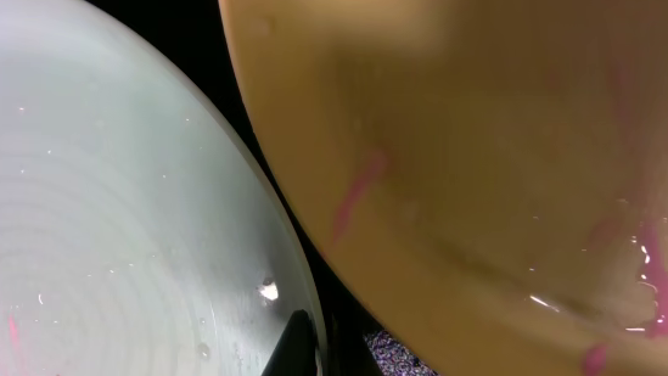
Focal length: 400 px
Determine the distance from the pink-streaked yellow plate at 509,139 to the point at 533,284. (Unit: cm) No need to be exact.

around 3 centimetres

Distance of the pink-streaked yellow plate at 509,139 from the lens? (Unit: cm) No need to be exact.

around 8 centimetres

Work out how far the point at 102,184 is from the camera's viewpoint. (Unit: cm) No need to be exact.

around 10 centimetres

